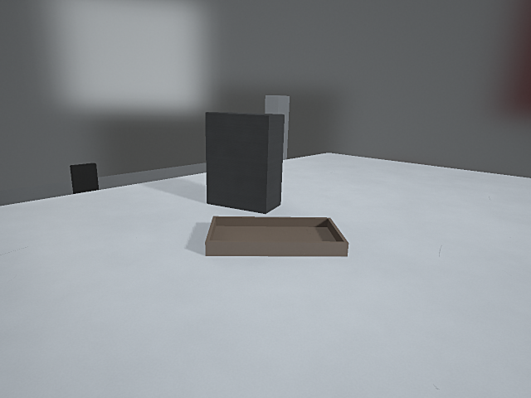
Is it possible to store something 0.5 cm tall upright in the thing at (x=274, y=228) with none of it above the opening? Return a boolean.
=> true
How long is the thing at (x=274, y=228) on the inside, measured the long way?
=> approx. 9.6 cm
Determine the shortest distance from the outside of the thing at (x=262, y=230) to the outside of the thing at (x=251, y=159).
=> approx. 3.9 cm
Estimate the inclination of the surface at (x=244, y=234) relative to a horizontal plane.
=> approx. 0°
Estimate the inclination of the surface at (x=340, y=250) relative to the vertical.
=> approx. 0°
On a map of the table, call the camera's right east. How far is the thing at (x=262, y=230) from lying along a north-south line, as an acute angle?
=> approx. 87°
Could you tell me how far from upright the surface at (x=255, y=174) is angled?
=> approx. 0°
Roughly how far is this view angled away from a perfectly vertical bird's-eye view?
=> approx. 75°
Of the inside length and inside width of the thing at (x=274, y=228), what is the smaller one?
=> approx. 5.2 cm
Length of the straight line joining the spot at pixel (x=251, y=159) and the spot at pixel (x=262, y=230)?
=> approx. 7.7 cm
